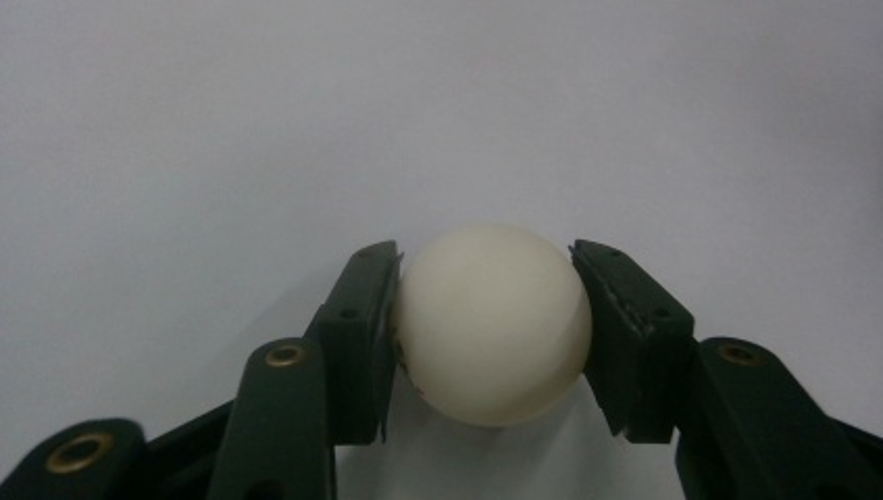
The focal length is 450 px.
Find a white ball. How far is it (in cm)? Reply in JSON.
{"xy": [492, 317], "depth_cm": 6.7}
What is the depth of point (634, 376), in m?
0.067
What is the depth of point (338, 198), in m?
0.137
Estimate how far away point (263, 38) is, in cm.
17.5
